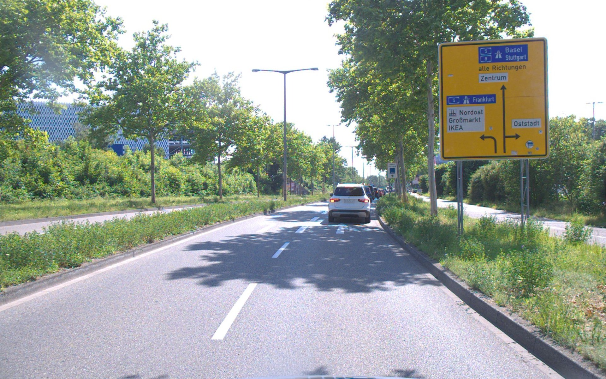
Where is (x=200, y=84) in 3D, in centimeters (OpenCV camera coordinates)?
(-798, -724, 3792)

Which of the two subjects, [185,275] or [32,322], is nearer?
[32,322]

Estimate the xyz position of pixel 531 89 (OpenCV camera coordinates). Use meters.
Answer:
(6.05, -2.49, 13.81)

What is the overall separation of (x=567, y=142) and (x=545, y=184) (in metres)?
4.09

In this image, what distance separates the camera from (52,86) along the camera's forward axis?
24920 mm

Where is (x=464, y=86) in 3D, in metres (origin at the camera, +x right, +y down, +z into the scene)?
(4.31, -2.63, 14.05)

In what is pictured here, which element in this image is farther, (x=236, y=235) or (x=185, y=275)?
(x=236, y=235)

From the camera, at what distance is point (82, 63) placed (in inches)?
801

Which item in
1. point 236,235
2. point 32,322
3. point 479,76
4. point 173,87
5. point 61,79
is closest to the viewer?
point 32,322

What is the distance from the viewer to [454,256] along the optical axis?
33.1 feet

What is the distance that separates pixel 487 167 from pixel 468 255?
108ft

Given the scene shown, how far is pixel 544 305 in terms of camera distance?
532 cm

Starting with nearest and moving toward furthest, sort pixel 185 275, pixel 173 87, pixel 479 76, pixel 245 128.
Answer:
pixel 185 275, pixel 479 76, pixel 173 87, pixel 245 128

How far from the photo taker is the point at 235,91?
169 feet

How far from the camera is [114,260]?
9757 mm

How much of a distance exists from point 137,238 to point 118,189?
43.5 metres

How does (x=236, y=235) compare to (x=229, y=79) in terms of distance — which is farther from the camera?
(x=229, y=79)

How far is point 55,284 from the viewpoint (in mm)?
7568

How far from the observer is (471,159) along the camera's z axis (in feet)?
46.1

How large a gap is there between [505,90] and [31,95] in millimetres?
21378

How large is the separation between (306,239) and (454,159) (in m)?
4.78

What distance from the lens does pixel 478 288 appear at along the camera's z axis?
7.13 meters

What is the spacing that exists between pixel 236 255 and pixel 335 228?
8.28m
